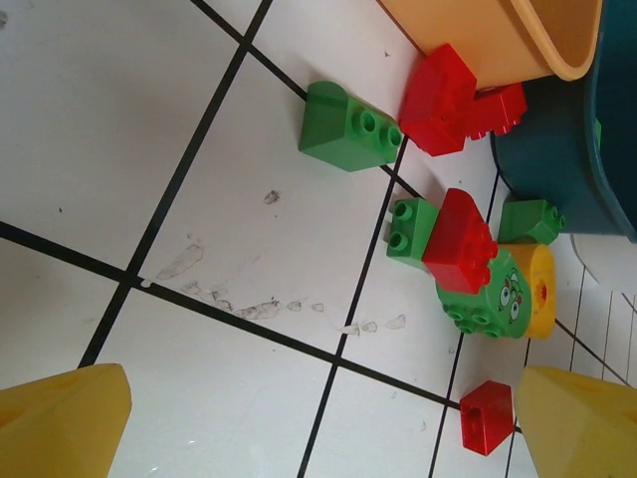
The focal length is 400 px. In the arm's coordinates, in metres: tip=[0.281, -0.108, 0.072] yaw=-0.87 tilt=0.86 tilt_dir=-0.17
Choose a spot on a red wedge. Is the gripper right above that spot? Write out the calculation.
Red wedge: at (458, 239)
Where the gripper would land: (204, 343)
Gap right in the image ≈ 0.115 m
Gap up in the image ≈ 0.040 m
Image right, in the arm's axes = (cos(yaw), sin(yaw)) = (cos(-0.87), sin(-0.87)) = (0.645, -0.764)
Image up, in the arm's axes = (-sin(yaw), cos(yaw)) = (0.764, 0.645)
Move = gap right · image right + gap up · image up = 0.115 · (0.645, -0.764) + 0.040 · (0.764, 0.645) = (0.105, -0.062) m
Goal = tip + move = (0.281, -0.108) + (0.105, -0.062) = (0.386, -0.170) m
Distance to move = √(0.105² + (-0.062)²) = 0.122 m
Lined up (within 0.02 m)? 0.122 ≥ 0.02, so no
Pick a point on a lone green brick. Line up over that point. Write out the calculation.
Lone green brick: at (348, 127)
Where the gripper would land: (204, 343)
Gap right in the image ≈ 0.043 m
Gap up in the image ≈ 0.080 m
Image right, in the arm's axes = (cos(yaw), sin(yaw)) = (cos(-0.87), sin(-0.87)) = (0.645, -0.764)
Image up, in the arm's axes = (-sin(yaw), cos(yaw)) = (0.764, 0.645)
Move = gap right · image right + gap up · image up = 0.043 · (0.645, -0.764) + 0.080 · (0.764, 0.645) = (0.089, 0.019) m
Goal = tip + move = (0.281, -0.108) + (0.089, 0.019) = (0.370, -0.089) m
Distance to move = √(0.089² + 0.019²) = 0.091 m
Lined up before moving (within 0.02 m)? 0.091 ≥ 0.02, so no
